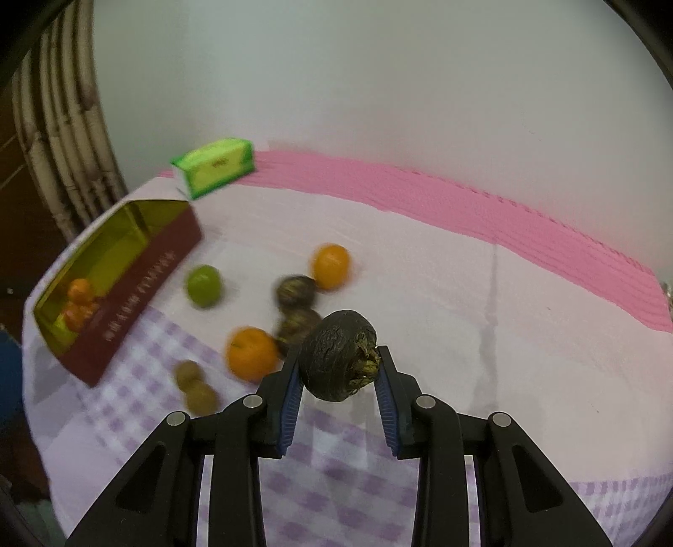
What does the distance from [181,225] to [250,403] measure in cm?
25.2

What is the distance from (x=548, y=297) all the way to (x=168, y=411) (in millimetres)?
382

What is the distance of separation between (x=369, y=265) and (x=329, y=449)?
0.171m

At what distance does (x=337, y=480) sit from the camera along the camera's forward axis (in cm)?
12.9

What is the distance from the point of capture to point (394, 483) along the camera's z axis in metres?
0.126

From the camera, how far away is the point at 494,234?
0.954 ft

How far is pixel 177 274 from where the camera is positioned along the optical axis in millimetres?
251

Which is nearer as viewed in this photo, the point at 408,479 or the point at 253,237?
the point at 408,479

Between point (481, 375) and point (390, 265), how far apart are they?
0.445ft

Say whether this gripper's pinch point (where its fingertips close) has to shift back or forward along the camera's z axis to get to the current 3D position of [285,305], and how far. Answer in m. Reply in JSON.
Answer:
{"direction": "forward", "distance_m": 0.077}

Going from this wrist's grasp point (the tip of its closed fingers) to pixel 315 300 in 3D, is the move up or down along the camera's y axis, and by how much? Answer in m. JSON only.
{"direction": "up", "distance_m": 0.023}

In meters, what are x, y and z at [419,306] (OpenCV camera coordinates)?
(0.071, 0.019, 0.219)

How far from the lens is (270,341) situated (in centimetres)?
17.1

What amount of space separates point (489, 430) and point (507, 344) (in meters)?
0.162

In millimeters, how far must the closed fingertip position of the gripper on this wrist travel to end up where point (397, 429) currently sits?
63

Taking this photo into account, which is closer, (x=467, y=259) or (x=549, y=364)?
(x=549, y=364)

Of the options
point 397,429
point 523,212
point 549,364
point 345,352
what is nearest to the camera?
point 397,429

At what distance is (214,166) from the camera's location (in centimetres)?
36.2

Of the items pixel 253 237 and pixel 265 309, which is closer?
pixel 265 309

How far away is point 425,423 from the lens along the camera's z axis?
0.230ft

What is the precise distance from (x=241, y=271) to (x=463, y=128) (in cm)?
37.9

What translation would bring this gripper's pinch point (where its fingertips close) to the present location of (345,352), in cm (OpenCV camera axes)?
(0.2, -1.1, -3.1)

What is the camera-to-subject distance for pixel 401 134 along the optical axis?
1.216 feet

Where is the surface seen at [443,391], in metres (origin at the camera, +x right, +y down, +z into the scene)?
(0.077, 0.077, 0.167)

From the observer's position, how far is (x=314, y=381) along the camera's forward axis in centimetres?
10.0

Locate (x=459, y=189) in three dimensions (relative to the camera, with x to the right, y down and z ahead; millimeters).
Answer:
(198, -156, 371)

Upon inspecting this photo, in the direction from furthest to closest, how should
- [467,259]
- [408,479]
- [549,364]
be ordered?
[467,259], [549,364], [408,479]
